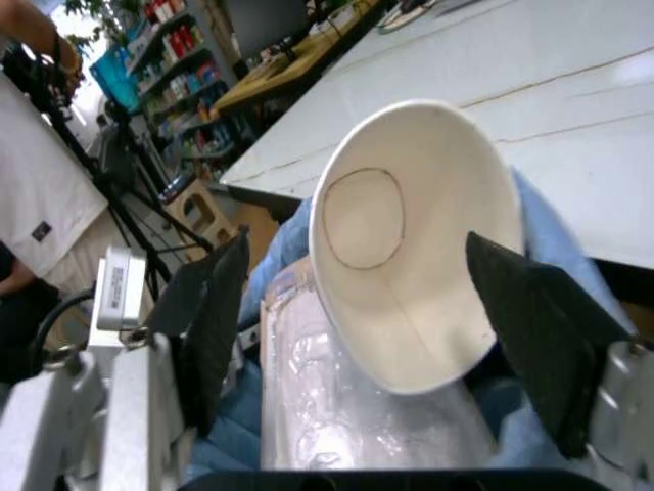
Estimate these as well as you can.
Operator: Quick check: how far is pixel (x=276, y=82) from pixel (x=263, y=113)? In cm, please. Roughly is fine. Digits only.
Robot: 100
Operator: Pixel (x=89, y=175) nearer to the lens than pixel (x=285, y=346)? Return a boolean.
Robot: False
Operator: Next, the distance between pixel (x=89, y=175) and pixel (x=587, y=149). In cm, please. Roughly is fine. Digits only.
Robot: 124
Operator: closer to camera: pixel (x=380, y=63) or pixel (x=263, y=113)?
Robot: pixel (x=380, y=63)
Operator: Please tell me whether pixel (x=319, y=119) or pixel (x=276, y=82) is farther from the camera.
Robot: pixel (x=276, y=82)
